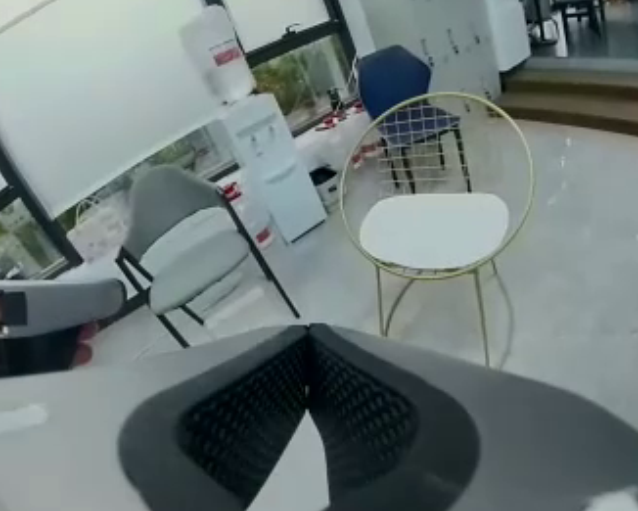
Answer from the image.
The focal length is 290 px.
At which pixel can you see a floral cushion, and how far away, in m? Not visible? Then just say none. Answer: none
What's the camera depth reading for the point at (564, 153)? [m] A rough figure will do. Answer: 1.4 metres.
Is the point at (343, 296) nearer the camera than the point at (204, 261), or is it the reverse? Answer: The point at (204, 261).
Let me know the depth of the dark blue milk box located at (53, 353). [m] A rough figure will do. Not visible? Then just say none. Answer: none
